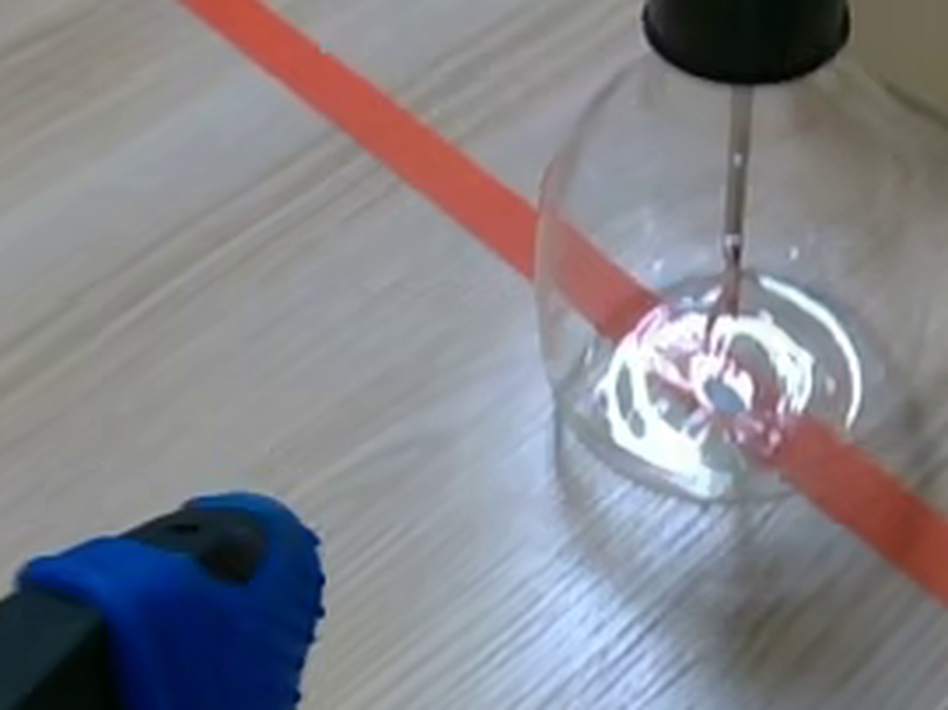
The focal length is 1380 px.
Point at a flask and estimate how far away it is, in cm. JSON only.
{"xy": [732, 257], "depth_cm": 29.0}
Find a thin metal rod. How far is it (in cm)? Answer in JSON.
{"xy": [739, 99], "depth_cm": 26.7}
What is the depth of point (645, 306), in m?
0.302
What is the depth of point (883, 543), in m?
0.333
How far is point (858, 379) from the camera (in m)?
0.327
